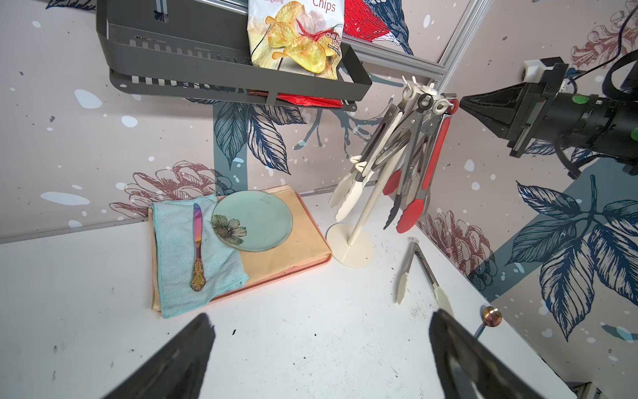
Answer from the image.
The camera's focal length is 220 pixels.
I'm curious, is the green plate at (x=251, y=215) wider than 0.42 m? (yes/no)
no

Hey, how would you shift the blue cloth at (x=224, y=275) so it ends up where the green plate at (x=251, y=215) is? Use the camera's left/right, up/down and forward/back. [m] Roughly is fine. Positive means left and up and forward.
[-0.01, 0.10, 0.16]

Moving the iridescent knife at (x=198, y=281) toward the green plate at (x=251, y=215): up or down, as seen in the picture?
up

